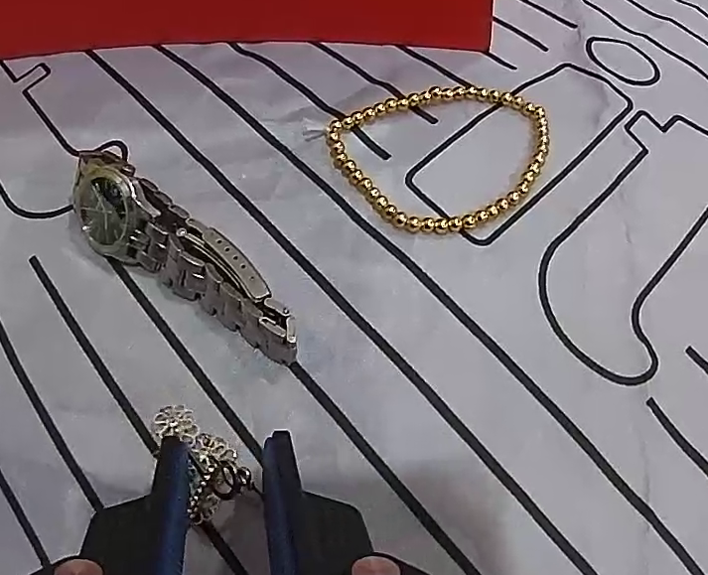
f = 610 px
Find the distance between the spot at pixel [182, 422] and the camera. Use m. Close to 0.133m.
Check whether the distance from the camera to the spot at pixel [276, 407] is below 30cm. Yes.
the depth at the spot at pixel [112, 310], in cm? Maybe 14.8cm.
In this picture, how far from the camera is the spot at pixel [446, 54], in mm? Depth: 185mm.
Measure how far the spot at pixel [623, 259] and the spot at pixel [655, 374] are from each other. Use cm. Close to 3.1cm.
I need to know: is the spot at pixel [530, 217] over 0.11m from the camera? Yes.
